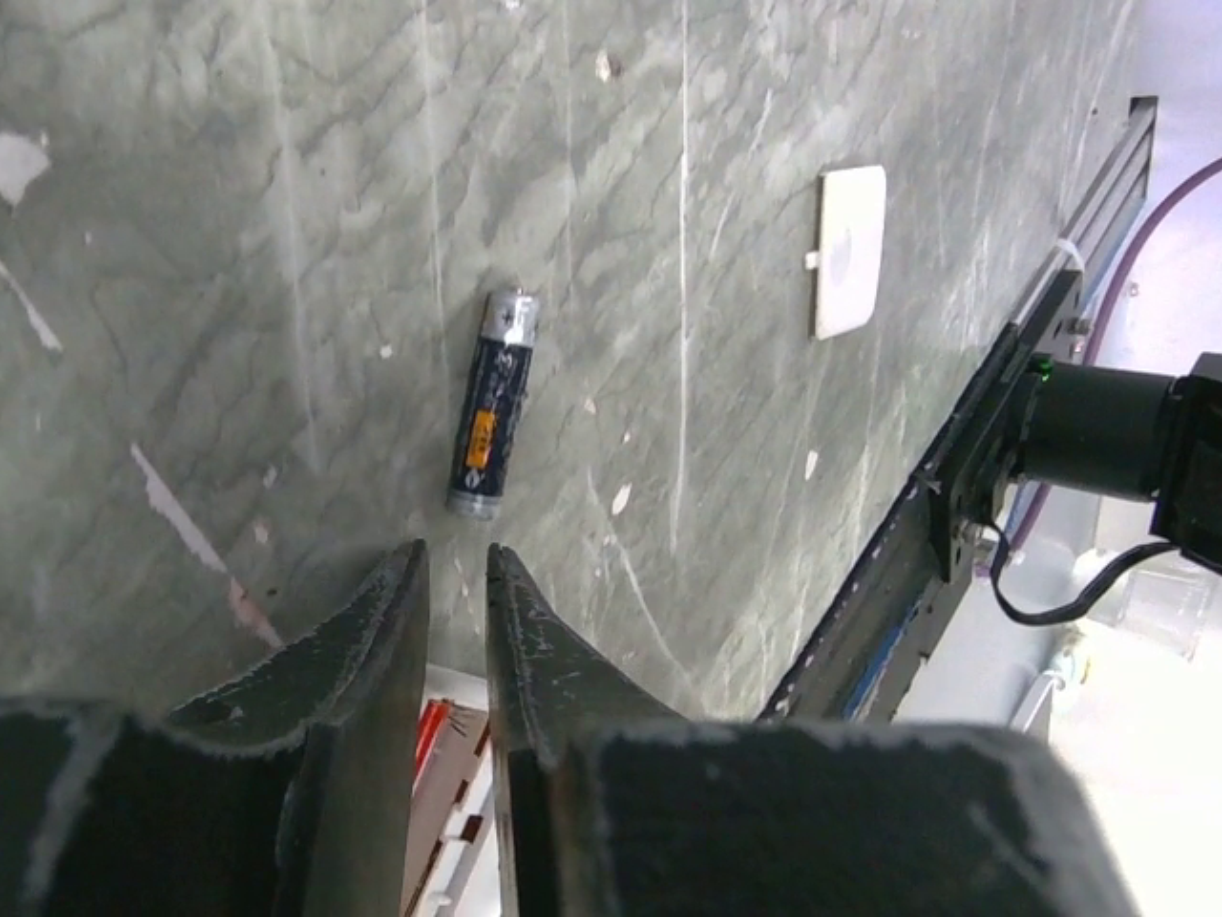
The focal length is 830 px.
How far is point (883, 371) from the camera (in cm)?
30.2
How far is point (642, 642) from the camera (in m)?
0.22
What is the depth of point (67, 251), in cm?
10.1
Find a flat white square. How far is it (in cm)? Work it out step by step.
Location: (852, 249)
Endpoints: (835, 335), (854, 166)
Apparent size = sqrt((854 - 835)**2 + (335 - 166)**2) = 170 px
Actual size ~ 4.9 cm
Distance = focal length * actual size / apparent size = 830 * 4.9 / 170 = 23.9 cm
